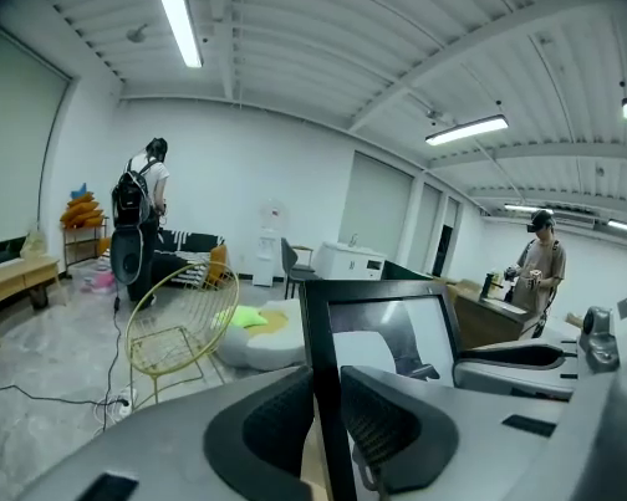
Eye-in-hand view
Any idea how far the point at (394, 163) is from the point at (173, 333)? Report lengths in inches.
about 165.1 in
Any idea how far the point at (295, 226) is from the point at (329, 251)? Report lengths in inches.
about 26.3 in
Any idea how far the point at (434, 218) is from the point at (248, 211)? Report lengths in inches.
about 157.7 in
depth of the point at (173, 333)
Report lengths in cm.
about 119.4 cm
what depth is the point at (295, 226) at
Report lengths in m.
about 3.016 m
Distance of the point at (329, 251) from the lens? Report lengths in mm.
about 2966 mm
